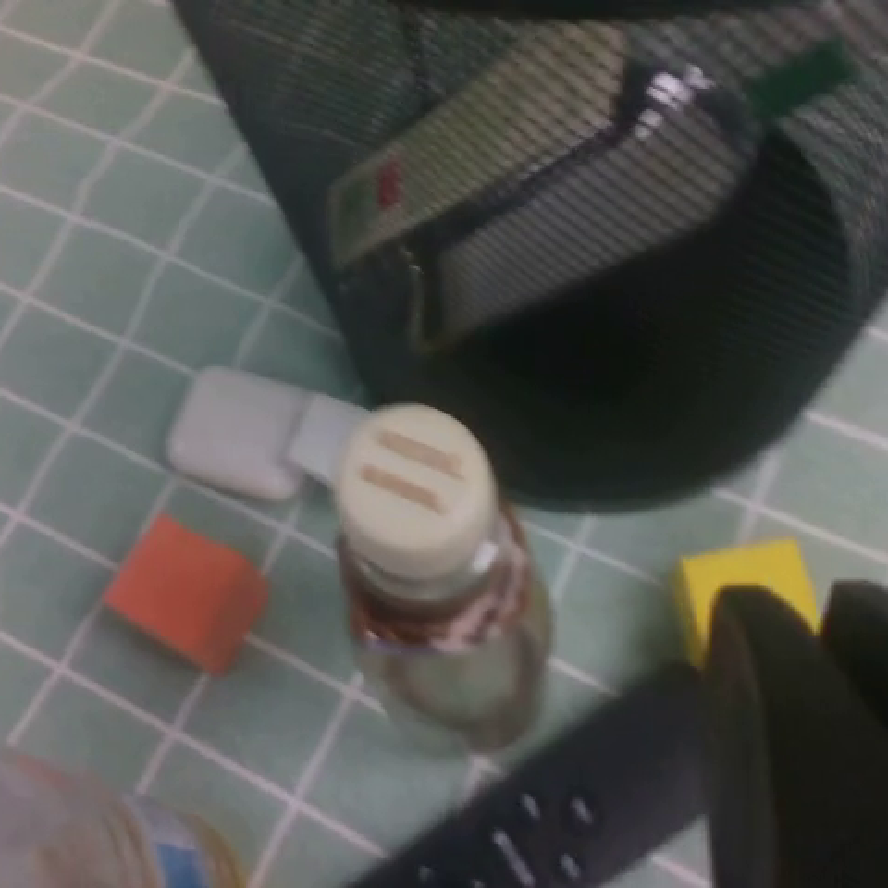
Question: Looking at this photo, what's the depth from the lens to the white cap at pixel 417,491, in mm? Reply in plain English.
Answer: The estimated depth of the white cap at pixel 417,491 from the camera is 204 mm.

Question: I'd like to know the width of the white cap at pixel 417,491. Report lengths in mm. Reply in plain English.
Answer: The width of the white cap at pixel 417,491 is 31 mm.

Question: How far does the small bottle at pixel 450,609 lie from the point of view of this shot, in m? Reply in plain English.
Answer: From the viewpoint of this photo, the small bottle at pixel 450,609 is 0.228 m away.

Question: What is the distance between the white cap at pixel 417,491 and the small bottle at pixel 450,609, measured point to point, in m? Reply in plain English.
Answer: The straight-line distance between the white cap at pixel 417,491 and the small bottle at pixel 450,609 is 0.035 m.

